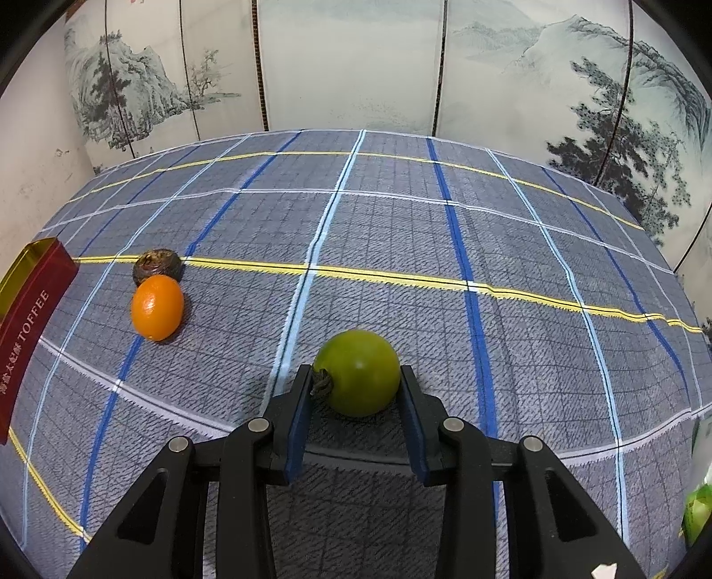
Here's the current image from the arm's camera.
Given the green tomato at (362, 364), is the orange fruit at (156, 306) left or right of it in the image?
Left.
The dark wrinkled fruit at (156, 262) remains still. In the picture, must the green tomato at (362, 364) travel down or up to get to it?
Up.
With respect to the green tomato at (362, 364), is the dark wrinkled fruit at (156, 262) on the right or the left as seen in the photo?
Left.
Camera-relative depth: does the green tomato at (362, 364) move closer or farther to get to the dark wrinkled fruit at (156, 262)?
Farther.
Is the green tomato at (362, 364) more than 1.3cm wide?
Yes.
